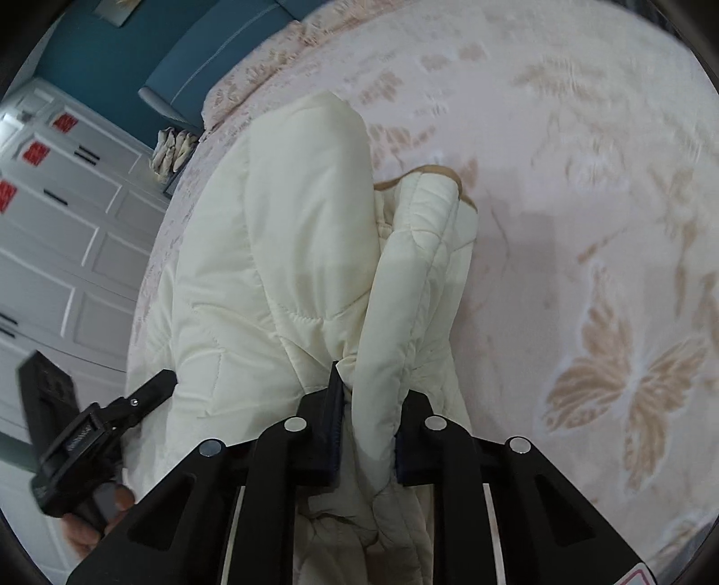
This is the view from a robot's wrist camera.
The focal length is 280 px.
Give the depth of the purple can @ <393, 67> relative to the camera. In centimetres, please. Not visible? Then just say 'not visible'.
not visible
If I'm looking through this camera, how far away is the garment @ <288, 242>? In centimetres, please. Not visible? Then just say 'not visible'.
Looks like 11.8 cm.
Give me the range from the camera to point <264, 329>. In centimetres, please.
The depth is 12.8 cm.
